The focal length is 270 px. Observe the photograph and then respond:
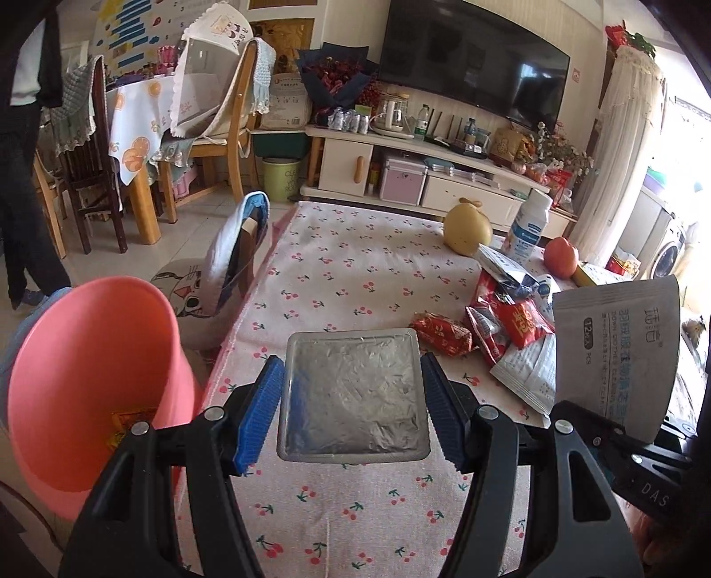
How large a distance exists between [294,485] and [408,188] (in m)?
1.37

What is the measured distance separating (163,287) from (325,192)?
1.03m

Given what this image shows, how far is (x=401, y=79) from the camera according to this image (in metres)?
1.15

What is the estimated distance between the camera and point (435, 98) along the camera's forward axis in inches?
48.88

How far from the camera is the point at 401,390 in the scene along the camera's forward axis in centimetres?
11.1

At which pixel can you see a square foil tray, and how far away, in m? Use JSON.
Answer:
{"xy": [353, 393], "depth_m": 0.114}

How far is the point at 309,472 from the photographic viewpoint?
0.15 metres

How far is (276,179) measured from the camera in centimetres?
135.1

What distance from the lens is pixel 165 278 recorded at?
530 mm

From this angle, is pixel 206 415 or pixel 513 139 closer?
pixel 206 415

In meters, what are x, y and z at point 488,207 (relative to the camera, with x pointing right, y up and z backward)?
(0.777, 0.471, -1.359)

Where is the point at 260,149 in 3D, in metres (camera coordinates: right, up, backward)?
(-0.492, 0.767, -1.282)

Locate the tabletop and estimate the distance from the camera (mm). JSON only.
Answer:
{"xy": [355, 262], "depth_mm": 340}

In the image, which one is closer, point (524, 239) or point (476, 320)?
point (476, 320)

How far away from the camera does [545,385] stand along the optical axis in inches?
8.12

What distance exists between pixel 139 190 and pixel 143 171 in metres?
0.08

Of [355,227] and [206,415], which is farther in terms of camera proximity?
[355,227]

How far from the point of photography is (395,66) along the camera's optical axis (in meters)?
1.09

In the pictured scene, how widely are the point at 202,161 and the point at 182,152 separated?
1.954 ft
